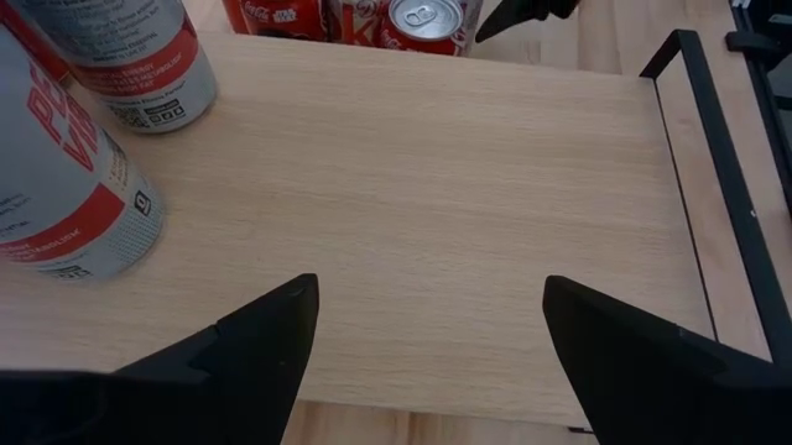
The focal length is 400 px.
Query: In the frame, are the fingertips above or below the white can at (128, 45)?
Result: The fingertips appear below the white can at (128, 45) in the frame.
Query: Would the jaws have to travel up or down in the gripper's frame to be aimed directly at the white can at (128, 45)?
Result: It's up.
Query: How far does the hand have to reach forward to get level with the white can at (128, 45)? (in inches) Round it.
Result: Roughly 3 inches.
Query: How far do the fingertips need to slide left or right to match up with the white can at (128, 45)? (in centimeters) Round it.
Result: Just about 12 centimeters left.
